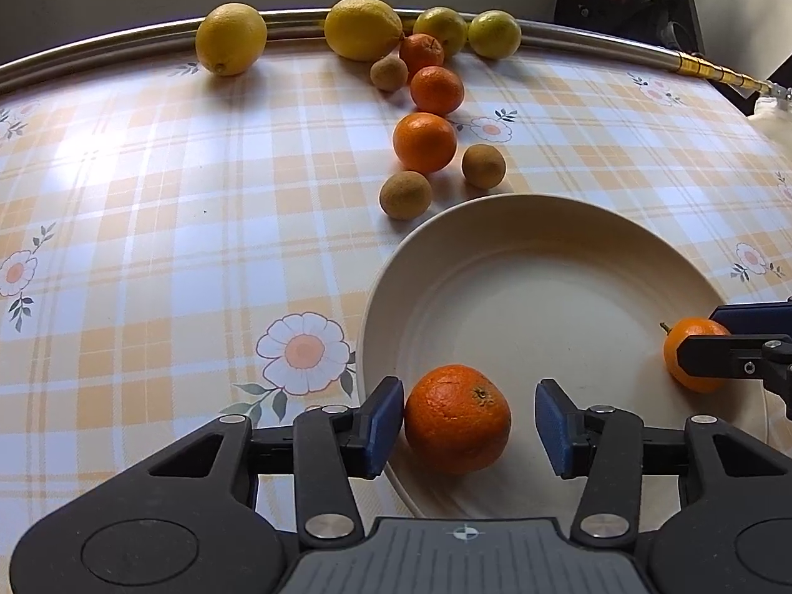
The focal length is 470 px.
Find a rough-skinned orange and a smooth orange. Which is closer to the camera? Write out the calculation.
Rough-skinned orange: pixel (457, 418), depth ≈ 13.2 cm
Smooth orange: pixel (693, 383), depth ≈ 20.2 cm
Comparison: 13.2 < 20.2
Closer to the camera: rough-skinned orange
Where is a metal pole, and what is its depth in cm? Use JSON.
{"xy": [570, 38], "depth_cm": 44.0}
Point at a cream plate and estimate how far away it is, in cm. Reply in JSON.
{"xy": [539, 255], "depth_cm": 24.5}
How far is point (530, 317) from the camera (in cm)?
22.3
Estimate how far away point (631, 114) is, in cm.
39.3
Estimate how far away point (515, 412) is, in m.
0.19
